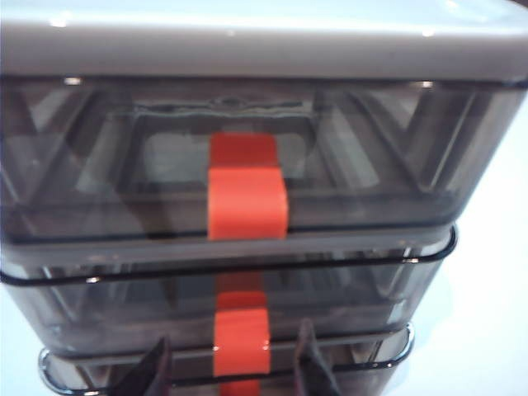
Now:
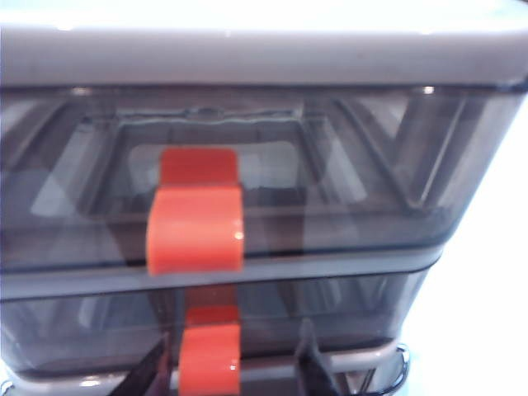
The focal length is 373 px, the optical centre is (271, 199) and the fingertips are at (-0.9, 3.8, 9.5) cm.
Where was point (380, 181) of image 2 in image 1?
[393, 168]
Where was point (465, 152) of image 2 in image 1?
[473, 140]
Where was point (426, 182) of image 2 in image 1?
[436, 169]
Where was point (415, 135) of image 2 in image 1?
[427, 126]
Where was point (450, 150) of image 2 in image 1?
[459, 139]
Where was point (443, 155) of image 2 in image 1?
[453, 143]
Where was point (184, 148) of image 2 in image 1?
[226, 131]
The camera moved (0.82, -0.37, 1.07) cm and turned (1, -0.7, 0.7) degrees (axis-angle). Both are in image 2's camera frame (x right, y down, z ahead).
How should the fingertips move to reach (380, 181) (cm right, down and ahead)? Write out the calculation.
In image 1: (393, 168)
Lens distortion: small
Without the rotation = (393, 168) rotated by (-1, 0.7, -0.7) degrees = (398, 173)
Shift in x = 398 - 380 = 18 px
Pixels from centre = 398 - 271 = 127 px
Depth = (focal length * move right - pixels from centre * move ahead) / shift = (373 * 0.82 - 127 * 1.07) / 18 = (305.86 - 135.89) / 18 = 169.97 / 18 = 9.4 cm
Right of the camera = (x - centre x) * depth / focal length = (380 - 271) * 9.4 / 373 = 2.7 cm
Down from the camera = (y - centre y) * depth / focal length = (181 - 199) * 9.4 / 373 = -0.5 cm
Offset = (right, down, depth) - fingertips = (2.7, -0.5, 9.4) - (-0.9, 3.8, 9.5) = (3.6, -4.3, -0.1) cm
Between the fingers? no
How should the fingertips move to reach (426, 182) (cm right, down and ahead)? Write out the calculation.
In image 1: (436, 169)
Lens distortion: small
Without the rotation = (436, 169) rotated by (-1, 0.7, -0.7) degrees = (441, 173)
Shift in x = 441 - 426 = 15 px
Pixels from centre = 441 - 271 = 170 px
Depth = (focal length * move right - pixels from centre * move ahead) / shift = (373 * 0.82 - 170 * 1.07) / 15 = (305.86 - 181.9) / 15 = 123.96 / 15 = 8.3 cm
Right of the camera = (x - centre x) * depth / focal length = (426 - 271) * 8.3 / 373 = 3.4 cm
Down from the camera = (y - centre y) * depth / focal length = (182 - 199) * 8.3 / 373 = -0.4 cm
Offset = (right, down, depth) - fingertips = (3.4, -0.4, 8.3) - (-0.9, 3.8, 9.5) = (4.3, -4.2, -1.2) cm
Between the fingers? no
